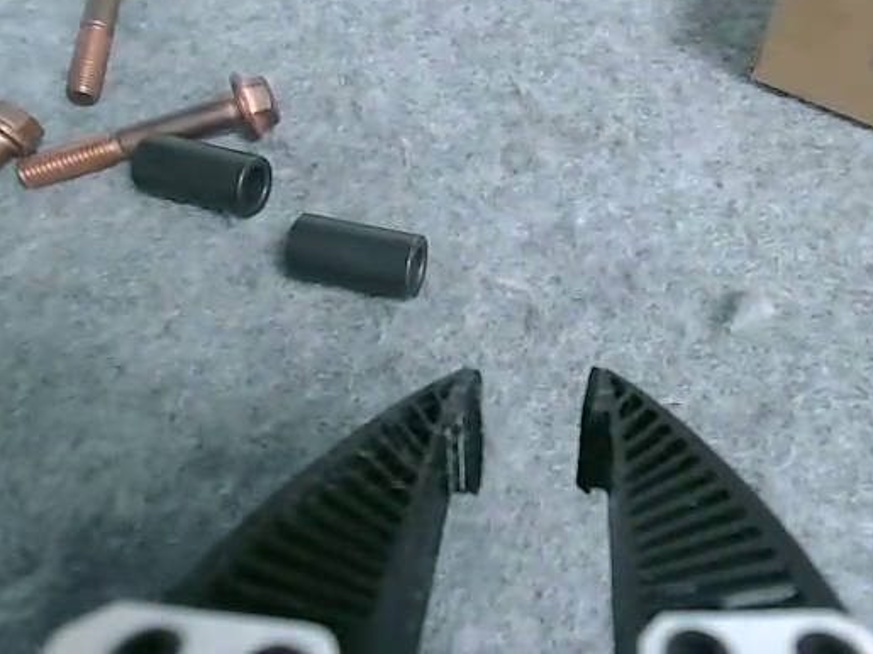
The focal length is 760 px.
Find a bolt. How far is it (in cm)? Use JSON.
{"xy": [248, 112], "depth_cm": 22.7}
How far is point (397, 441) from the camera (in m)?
0.11
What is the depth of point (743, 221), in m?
0.23
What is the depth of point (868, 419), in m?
0.19
